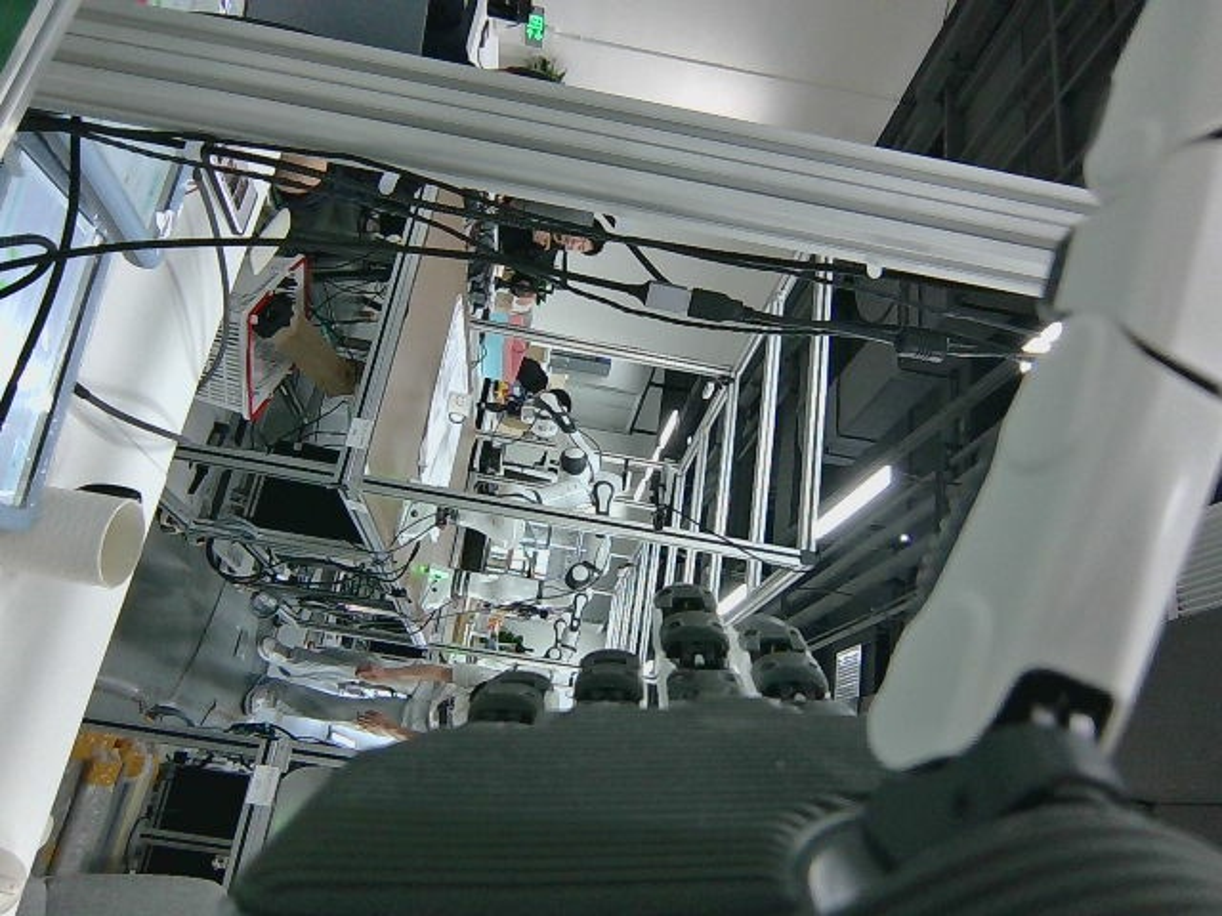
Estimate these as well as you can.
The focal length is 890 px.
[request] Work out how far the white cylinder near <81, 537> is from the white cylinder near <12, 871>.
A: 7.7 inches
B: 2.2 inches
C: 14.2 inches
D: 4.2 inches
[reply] C
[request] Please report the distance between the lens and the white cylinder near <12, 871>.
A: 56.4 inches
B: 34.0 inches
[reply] B
